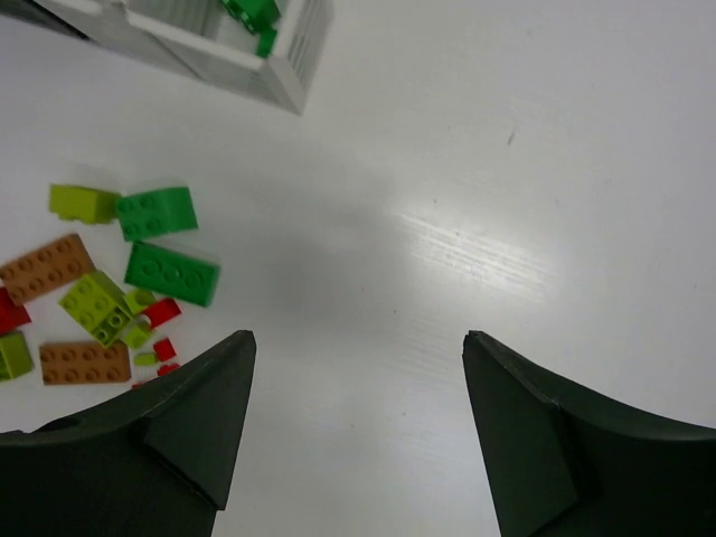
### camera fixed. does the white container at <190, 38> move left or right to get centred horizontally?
Right

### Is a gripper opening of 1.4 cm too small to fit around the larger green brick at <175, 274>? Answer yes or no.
Yes

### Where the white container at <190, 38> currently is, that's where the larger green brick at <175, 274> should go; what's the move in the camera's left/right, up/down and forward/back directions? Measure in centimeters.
6 cm right, 11 cm up, 11 cm back

